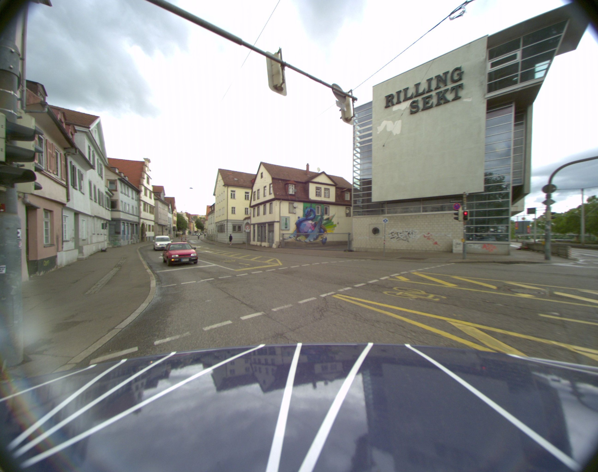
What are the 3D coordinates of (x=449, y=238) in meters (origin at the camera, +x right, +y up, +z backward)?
(12.12, -0.03, -17.01)

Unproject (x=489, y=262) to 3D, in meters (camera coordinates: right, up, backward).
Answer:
(10.62, -1.35, -11.77)

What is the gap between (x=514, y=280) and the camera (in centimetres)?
726

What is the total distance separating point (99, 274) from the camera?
1065cm

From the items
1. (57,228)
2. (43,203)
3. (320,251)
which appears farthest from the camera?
(320,251)

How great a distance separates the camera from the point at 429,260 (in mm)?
13894

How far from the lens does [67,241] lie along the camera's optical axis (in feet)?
44.6

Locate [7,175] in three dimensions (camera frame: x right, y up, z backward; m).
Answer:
(-3.61, 0.77, -2.59)

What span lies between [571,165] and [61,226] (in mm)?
30054

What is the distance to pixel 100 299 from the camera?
19.9 ft

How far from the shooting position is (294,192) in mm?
28817

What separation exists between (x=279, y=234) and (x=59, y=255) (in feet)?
65.8

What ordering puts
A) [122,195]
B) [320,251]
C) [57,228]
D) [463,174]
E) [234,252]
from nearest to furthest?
1. [57,228]
2. [463,174]
3. [234,252]
4. [320,251]
5. [122,195]

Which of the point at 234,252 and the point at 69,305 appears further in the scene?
the point at 234,252

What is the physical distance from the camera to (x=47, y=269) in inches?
400

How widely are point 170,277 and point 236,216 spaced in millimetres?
31186

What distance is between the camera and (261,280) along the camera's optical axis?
326 inches

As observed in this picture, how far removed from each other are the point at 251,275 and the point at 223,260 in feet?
23.3

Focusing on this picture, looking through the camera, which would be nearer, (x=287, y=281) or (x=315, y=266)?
(x=287, y=281)

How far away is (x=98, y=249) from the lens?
21.2 meters

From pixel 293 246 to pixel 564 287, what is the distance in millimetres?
26248

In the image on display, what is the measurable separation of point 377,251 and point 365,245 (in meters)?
1.29

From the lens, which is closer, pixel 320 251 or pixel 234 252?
pixel 234 252
